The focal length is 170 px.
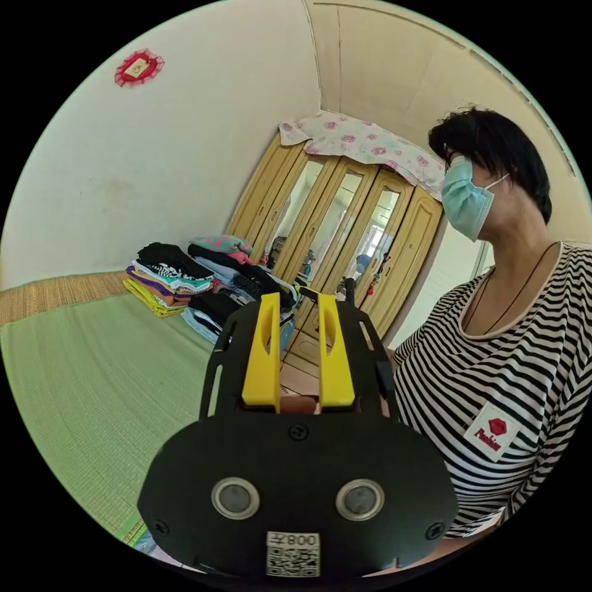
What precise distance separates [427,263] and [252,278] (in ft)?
5.623

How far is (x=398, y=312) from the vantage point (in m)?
1.641

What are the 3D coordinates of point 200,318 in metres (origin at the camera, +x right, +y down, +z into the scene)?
(-0.459, 0.078, 0.740)

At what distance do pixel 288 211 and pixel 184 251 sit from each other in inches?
42.81

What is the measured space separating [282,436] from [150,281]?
99.3 centimetres

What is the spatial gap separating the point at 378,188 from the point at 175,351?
6.936 ft

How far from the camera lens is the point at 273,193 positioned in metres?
1.550

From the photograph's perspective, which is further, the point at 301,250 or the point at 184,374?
the point at 301,250

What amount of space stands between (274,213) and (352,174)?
37.38 inches

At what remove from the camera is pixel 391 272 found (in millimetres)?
1557

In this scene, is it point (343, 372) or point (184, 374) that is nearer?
point (343, 372)

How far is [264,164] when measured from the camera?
148.4 cm

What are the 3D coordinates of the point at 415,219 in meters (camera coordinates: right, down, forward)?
(1.228, -0.860, 1.433)

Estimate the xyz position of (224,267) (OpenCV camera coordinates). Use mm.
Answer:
(-546, -258, 1210)

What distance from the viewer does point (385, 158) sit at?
1.196m

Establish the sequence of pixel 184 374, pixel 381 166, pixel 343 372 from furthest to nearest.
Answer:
pixel 381 166 > pixel 184 374 > pixel 343 372

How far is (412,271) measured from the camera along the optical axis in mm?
1525

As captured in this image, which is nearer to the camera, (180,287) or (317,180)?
(180,287)

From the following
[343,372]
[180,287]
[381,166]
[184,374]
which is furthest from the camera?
[381,166]

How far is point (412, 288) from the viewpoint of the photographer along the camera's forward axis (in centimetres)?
158.2

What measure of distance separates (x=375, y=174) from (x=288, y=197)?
3.177 ft

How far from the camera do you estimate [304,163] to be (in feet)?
4.798

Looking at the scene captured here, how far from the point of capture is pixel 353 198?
59.73 inches
